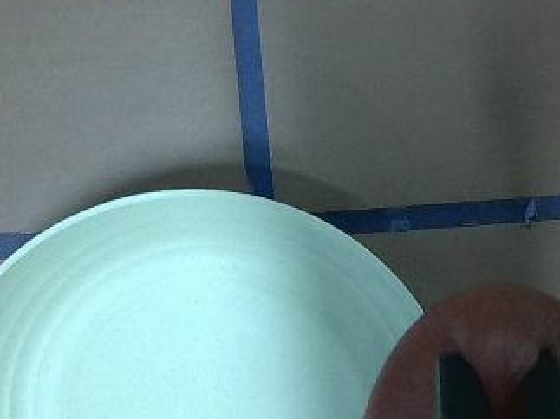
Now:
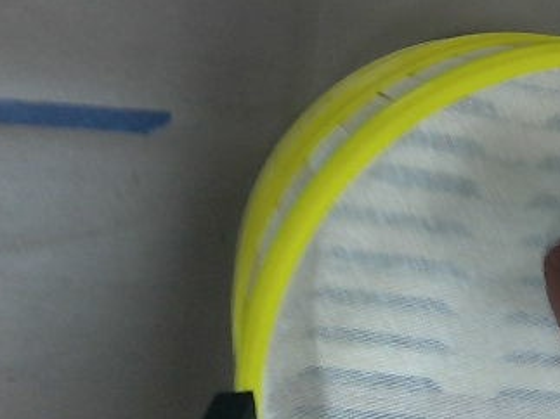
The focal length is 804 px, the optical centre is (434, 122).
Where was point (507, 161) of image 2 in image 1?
out of view
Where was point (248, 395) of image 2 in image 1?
on the gripper
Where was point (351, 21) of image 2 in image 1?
out of view
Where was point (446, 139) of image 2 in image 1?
out of view
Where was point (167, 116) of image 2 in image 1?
out of view
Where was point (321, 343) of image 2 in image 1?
out of view
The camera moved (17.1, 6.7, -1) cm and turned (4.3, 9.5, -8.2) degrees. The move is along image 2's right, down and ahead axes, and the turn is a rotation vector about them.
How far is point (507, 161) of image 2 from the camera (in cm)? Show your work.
In image 1: out of view, so can't triangulate
Estimated depth ≈ 28.6 cm
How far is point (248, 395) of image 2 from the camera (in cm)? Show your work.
In image 1: it moves with the camera, so can't triangulate
Estimated depth ≈ 14.5 cm
